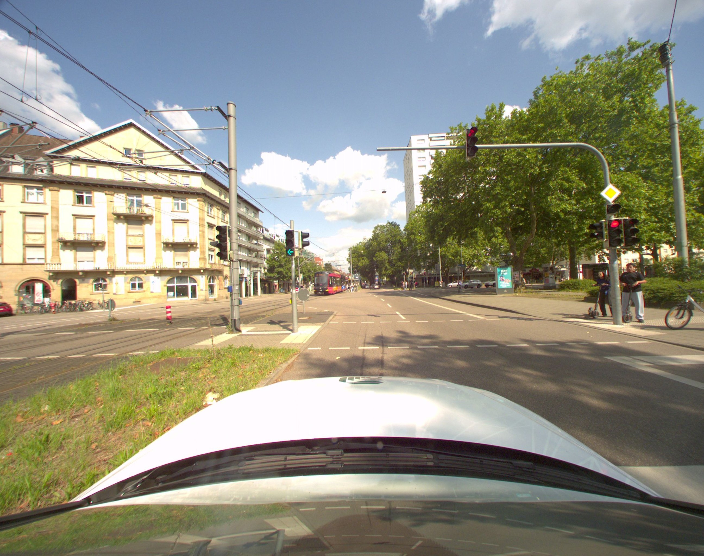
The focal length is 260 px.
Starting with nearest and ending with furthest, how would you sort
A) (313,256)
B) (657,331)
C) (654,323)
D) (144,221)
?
(657,331) → (654,323) → (144,221) → (313,256)

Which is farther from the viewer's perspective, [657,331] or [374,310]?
[374,310]

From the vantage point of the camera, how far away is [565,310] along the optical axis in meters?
11.3

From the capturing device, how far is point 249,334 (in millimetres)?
8277

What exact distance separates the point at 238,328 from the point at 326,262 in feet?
139

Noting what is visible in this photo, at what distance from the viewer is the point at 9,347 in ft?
26.2

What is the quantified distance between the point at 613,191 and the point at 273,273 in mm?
66953

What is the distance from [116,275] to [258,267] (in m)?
26.3

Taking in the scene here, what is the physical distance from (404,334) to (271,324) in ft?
17.5

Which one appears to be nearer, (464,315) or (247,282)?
(464,315)

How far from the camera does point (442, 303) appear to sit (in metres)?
19.1

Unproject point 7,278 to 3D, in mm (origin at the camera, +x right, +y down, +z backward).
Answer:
(-39674, 267, -29927)

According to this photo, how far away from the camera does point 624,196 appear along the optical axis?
18.0 metres

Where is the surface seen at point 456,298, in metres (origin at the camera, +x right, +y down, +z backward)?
(7.95, 1.76, -20.93)

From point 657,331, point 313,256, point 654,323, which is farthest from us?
point 313,256

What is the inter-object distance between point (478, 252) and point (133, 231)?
6354 cm

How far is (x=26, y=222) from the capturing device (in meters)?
30.8

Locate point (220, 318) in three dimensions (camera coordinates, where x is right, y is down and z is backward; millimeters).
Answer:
(-6976, 2129, -13511)

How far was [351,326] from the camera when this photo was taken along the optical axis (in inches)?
364

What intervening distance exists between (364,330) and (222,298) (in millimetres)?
40079

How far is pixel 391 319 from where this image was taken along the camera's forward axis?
10887 millimetres

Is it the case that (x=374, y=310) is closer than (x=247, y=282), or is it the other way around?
(x=374, y=310)

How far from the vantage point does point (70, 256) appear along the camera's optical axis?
32.1m
